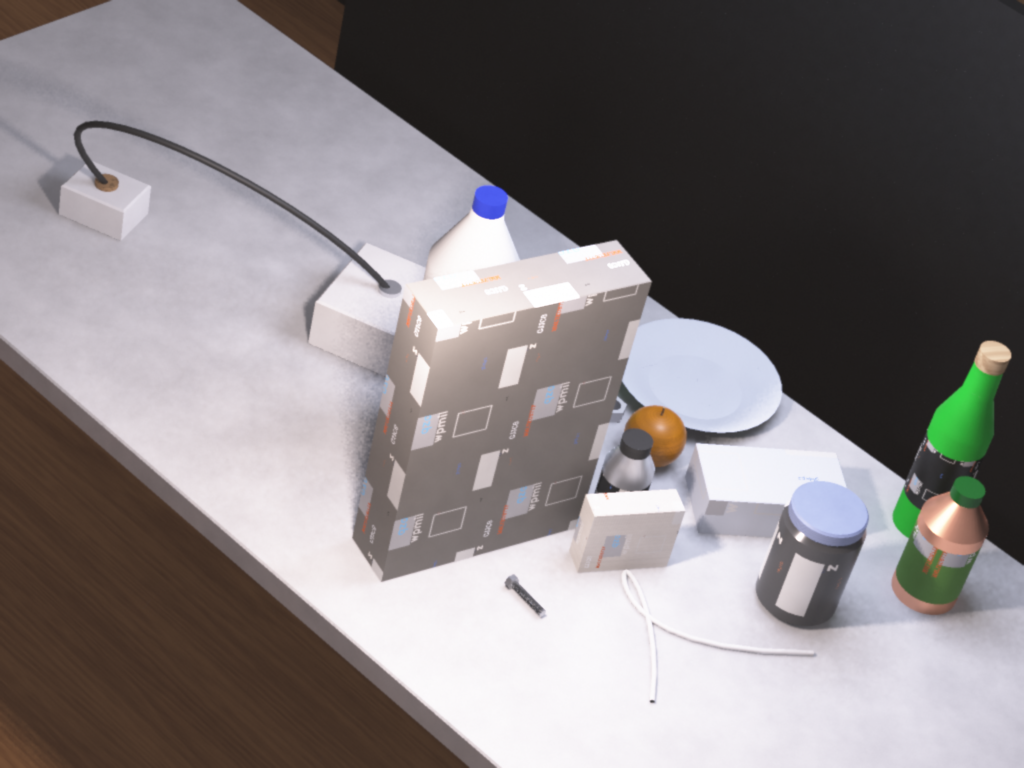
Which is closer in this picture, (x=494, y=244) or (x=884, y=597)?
(x=494, y=244)

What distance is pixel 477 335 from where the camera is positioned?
1955mm

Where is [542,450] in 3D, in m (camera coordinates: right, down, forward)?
(0.028, 0.061, 2.112)

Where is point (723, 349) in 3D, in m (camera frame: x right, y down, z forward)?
(0.225, -0.037, 2.457)

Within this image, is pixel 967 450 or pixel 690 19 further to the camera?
pixel 690 19

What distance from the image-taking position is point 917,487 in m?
2.273

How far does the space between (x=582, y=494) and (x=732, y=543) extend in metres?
0.167

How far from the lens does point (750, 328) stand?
2.856 m

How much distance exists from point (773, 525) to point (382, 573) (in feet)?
1.317

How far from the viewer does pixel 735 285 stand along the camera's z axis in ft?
9.333

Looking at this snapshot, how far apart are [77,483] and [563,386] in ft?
3.640

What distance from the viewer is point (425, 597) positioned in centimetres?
211.9

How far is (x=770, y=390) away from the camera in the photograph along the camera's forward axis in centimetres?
241.1

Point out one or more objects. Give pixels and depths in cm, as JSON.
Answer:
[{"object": "jar", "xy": [812, 553], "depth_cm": 211.7}, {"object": "plate", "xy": [702, 375], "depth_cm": 243.0}]

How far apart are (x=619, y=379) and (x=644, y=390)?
0.288 m

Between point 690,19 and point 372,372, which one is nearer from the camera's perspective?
point 372,372

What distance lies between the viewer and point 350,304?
2.319 meters

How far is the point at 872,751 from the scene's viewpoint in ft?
6.836
